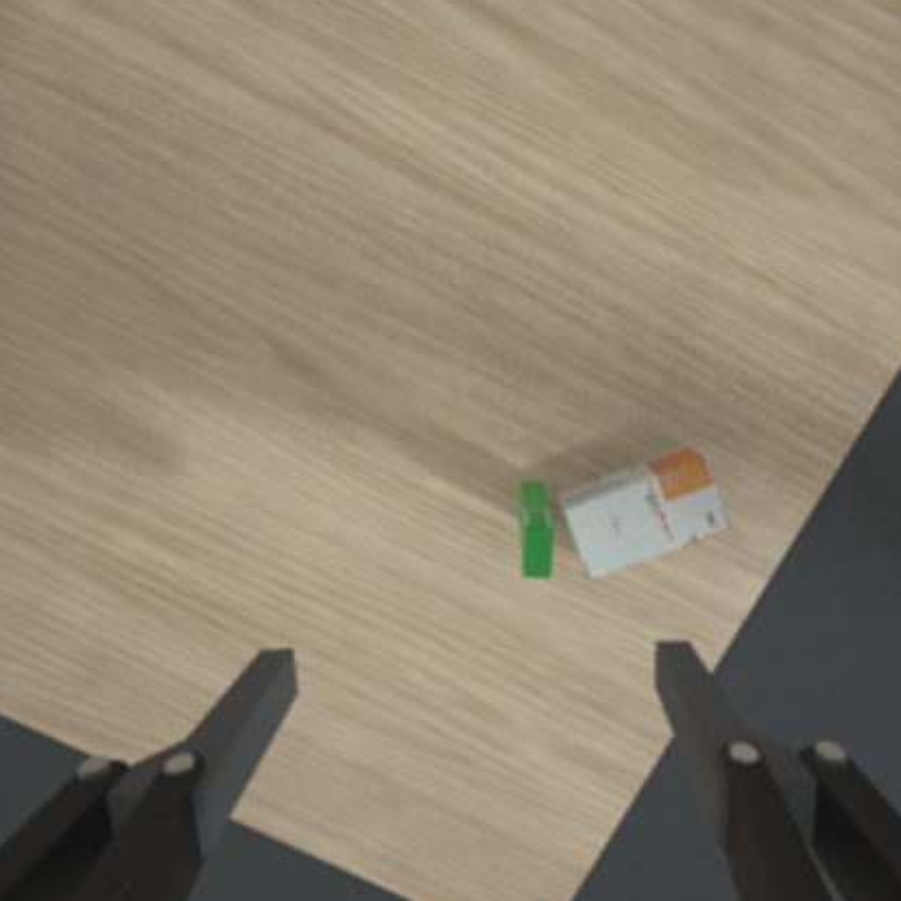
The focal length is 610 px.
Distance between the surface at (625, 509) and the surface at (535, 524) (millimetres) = 48
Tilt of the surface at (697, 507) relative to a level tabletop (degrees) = 0
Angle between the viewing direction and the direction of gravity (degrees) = 11
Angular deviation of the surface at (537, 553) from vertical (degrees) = 89
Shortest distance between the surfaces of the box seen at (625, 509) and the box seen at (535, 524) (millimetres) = 6
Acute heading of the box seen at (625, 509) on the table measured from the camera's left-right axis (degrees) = 22
